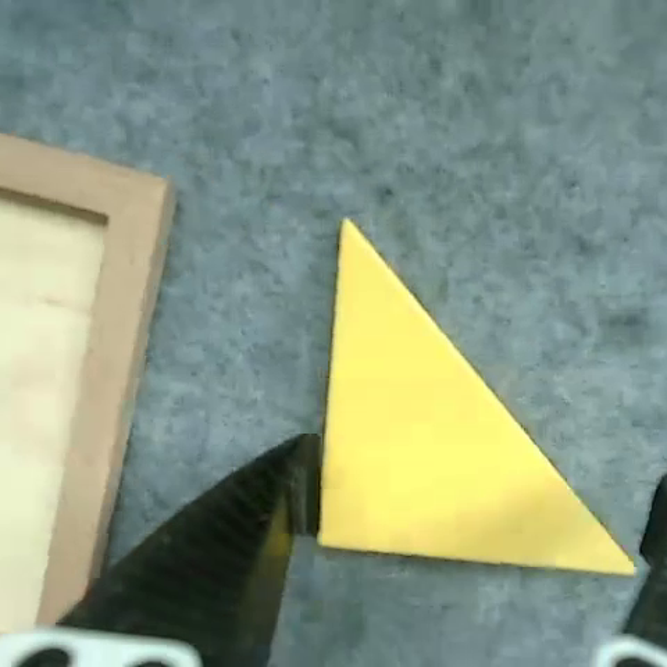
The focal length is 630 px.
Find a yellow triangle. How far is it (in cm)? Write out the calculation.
Location: (421, 431)
Endpoints: (318, 536), (492, 393)
Span in pixels = √((492 - 318)² + (536 - 393)²) = 225 px
Real span ≈ 4.8 cm
Distance = focal length · real span / span in pixels = 630 · 4.8 / 225 = 13.4 cm
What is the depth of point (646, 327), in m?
0.133
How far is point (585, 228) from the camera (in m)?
0.129
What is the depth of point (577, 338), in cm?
13.4
